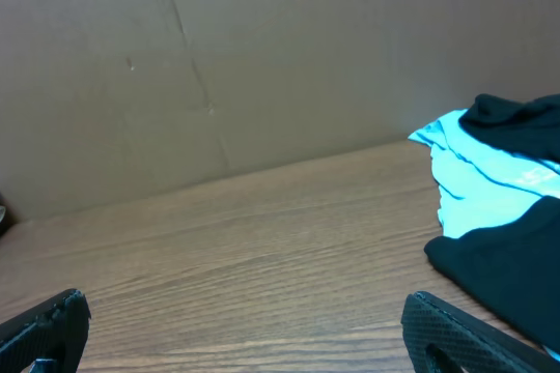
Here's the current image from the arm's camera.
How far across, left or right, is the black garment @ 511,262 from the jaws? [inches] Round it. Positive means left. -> -9
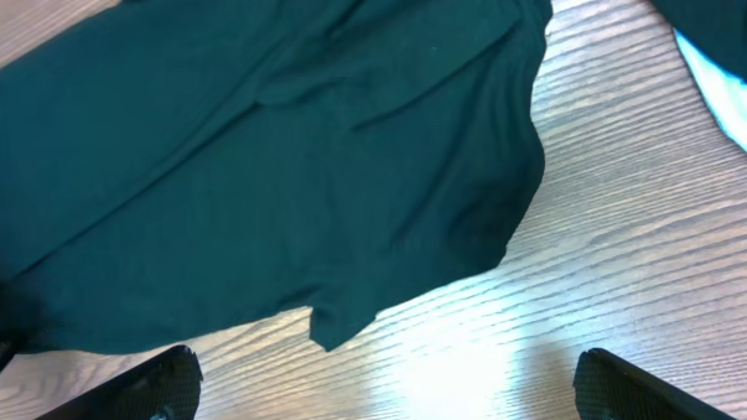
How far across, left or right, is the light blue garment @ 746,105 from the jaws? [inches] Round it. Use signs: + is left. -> -9
